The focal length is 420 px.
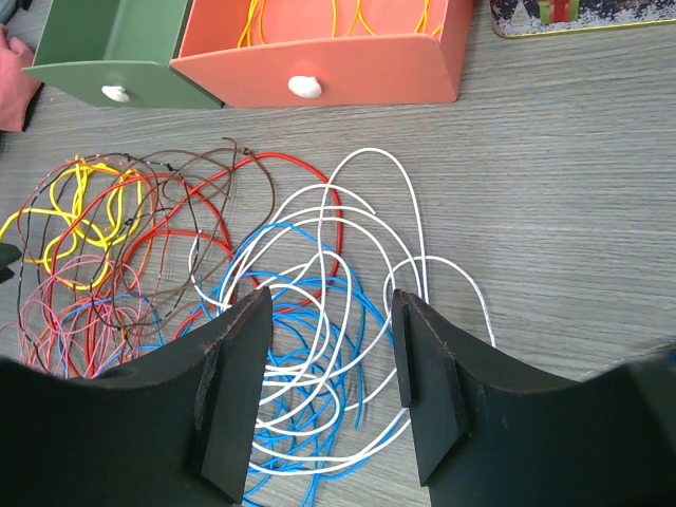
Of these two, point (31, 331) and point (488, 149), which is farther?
point (31, 331)

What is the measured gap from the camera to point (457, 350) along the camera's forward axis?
0.298 ft

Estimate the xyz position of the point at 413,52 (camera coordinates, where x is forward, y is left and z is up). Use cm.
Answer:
(21.2, -3.8, 10.4)

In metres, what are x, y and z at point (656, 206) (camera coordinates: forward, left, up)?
(0.202, -0.157, 0.023)

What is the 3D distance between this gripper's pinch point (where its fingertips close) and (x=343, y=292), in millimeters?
109

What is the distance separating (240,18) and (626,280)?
1.059 ft

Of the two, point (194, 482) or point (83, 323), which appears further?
point (83, 323)

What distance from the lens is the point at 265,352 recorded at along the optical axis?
13.9cm

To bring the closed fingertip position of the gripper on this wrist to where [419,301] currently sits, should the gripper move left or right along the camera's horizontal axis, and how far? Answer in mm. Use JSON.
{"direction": "right", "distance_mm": 28}

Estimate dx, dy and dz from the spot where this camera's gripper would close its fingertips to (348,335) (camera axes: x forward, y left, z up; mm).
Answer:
(110, -8, -34)

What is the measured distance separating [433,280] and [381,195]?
0.210ft

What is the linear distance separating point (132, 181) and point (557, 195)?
33.4 centimetres

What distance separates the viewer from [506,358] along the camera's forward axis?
0.286ft

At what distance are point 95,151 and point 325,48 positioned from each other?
29.8 cm

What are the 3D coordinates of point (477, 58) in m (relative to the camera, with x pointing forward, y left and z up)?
(0.254, -0.086, 0.120)

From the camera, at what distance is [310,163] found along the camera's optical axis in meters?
0.295

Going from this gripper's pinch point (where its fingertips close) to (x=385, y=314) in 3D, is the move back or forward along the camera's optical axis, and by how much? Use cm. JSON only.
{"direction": "forward", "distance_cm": 10.3}

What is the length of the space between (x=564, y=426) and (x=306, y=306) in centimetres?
23.4

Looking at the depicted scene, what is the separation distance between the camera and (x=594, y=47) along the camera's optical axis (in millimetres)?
226

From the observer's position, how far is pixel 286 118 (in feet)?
1.018

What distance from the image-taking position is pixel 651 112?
21.0 cm

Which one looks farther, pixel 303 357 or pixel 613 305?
pixel 303 357

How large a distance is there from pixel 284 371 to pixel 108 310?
0.727 ft

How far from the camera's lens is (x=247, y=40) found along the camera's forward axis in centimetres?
33.2

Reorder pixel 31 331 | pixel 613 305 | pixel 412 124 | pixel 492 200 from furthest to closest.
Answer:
pixel 31 331, pixel 412 124, pixel 492 200, pixel 613 305

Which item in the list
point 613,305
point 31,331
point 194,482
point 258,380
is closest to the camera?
point 194,482

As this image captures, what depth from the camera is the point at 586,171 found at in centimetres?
21.8
